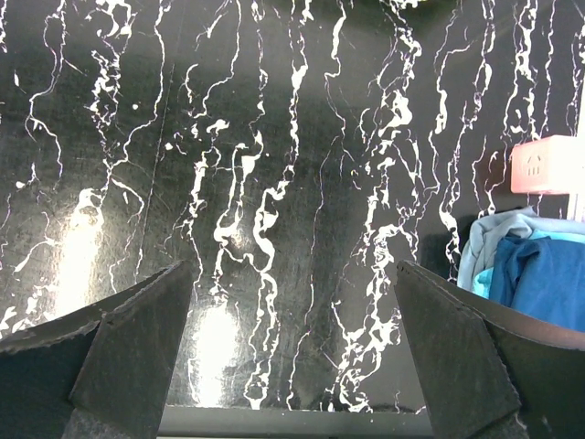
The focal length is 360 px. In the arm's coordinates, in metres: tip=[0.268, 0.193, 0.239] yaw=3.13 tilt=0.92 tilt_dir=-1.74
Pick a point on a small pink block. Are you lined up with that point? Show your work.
Small pink block: at (547, 165)
Spot straight below the gripper: (251, 248)
Offset right in the image ≈ 0.324 m
Offset up in the image ≈ 0.091 m
Image right, in the arm's axes = (cos(yaw), sin(yaw)) = (cos(3.13), sin(3.13)) = (-1.000, 0.012)
Image up, in the arm's axes = (-sin(yaw), cos(yaw)) = (-0.012, -1.000)
Move = offset right × image right + offset up × image up = 0.324 × (-1.000, 0.012) + 0.091 × (-0.012, -1.000) = (-0.325, -0.087) m
New position = tip + move = (0.268, 0.193) + (-0.325, -0.087) = (-0.057, 0.106) m
Distance to move = √((-0.325)² + (-0.087)²) = 0.336 m
Lined up (within 0.02 m)? 0.336 ≥ 0.02, so no
